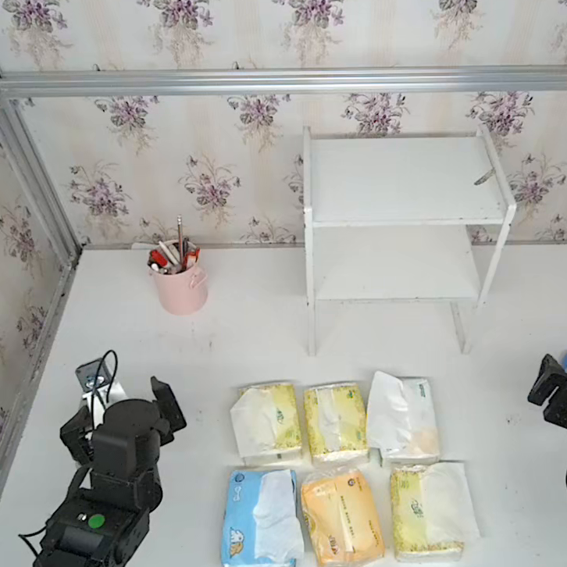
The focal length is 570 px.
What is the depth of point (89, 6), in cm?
88.6
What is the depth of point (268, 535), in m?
0.791
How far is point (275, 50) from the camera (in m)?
0.951
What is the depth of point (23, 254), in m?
1.090
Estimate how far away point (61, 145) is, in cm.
106.2
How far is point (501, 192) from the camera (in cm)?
81.1
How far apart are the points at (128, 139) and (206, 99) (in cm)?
17.6
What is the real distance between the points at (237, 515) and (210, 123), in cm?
67.7
